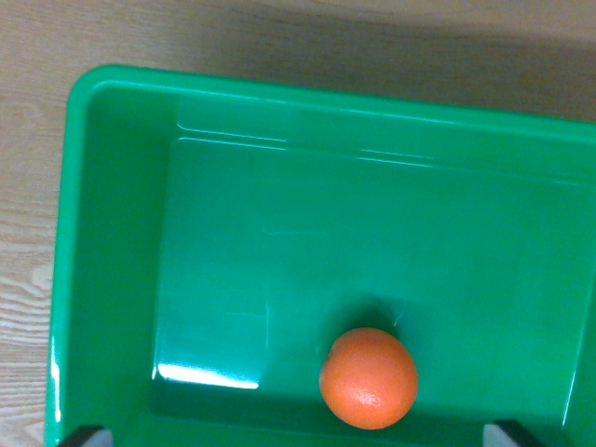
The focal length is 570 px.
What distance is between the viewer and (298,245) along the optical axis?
0.45m

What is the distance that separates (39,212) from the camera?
44.0cm

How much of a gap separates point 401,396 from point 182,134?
0.25 metres

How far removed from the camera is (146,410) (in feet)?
1.51

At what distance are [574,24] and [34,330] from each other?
0.47m

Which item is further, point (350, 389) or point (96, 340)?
point (350, 389)

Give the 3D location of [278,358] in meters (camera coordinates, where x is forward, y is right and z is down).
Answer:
(0.460, -0.019, 0.105)

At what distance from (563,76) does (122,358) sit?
38.4 cm

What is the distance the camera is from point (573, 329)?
1.510 ft

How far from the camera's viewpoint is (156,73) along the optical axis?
29.7 cm

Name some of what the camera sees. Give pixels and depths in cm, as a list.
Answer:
- light wood-grain worktop (33, 186): 43.7 cm
- green plastic bin (121, 233): 37.0 cm

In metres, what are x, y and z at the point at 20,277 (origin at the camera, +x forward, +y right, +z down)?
(0.447, -0.220, 0.037)

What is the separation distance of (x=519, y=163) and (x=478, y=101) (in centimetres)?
6.3

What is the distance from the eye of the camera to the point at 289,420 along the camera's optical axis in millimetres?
468

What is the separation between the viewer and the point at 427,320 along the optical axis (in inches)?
18.01

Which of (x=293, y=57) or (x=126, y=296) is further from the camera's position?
(x=293, y=57)

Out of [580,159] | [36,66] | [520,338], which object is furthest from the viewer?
[520,338]

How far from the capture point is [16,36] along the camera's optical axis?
0.42 metres
